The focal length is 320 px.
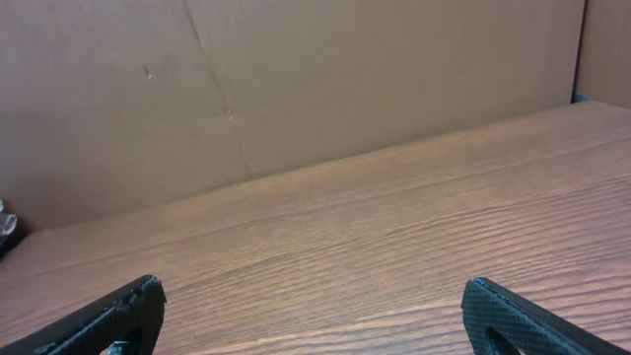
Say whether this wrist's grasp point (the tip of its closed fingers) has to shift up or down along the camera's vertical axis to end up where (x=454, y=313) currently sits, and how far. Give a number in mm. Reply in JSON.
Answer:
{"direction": "down", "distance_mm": 86}

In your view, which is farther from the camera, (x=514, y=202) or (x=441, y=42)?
(x=441, y=42)

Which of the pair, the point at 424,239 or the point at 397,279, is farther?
the point at 424,239

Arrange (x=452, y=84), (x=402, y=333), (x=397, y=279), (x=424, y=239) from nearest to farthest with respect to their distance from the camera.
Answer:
1. (x=402, y=333)
2. (x=397, y=279)
3. (x=424, y=239)
4. (x=452, y=84)

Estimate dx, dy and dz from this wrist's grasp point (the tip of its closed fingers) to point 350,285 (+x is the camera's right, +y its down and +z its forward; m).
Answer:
(0.040, 0.081, 0.244)

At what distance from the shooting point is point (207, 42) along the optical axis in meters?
0.526

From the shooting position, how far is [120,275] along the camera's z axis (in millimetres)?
456

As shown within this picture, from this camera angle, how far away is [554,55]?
0.584 metres

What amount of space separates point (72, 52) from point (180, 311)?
451 mm

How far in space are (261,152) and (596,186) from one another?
1.673ft

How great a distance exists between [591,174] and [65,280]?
750 mm

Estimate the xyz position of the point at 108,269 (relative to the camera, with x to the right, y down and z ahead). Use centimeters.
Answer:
(-30.6, 14.0, 47.6)

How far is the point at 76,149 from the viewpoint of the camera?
1.929 feet

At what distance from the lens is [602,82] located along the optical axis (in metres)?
0.568

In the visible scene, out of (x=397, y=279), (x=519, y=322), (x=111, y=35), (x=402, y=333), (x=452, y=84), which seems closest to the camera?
(x=519, y=322)

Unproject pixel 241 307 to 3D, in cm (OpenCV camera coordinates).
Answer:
(-7.8, 14.3, 34.8)

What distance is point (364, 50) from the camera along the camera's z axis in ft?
1.827

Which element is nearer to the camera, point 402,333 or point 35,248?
point 402,333

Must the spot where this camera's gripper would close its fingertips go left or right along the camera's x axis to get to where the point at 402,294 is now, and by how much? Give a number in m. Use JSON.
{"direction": "right", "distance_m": 0.088}

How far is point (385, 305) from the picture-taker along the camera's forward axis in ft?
1.002

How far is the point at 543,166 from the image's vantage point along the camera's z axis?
447 mm

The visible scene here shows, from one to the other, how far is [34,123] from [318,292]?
585 millimetres

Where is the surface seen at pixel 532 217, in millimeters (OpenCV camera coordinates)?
(252, 47, 362)

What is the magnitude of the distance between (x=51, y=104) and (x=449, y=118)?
72.3 cm

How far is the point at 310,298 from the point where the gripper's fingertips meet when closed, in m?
0.260

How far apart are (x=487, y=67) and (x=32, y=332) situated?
0.801 meters

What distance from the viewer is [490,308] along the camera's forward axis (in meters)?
0.081
